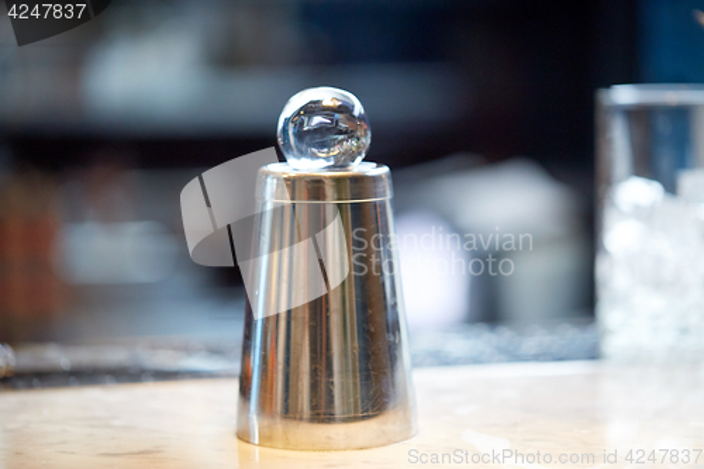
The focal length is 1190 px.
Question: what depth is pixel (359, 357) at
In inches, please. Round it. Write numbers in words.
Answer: Twenty-four inches

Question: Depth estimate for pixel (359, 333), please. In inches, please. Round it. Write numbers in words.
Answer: Twenty-four inches

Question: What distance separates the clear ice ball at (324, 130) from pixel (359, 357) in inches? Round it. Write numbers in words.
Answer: Five inches

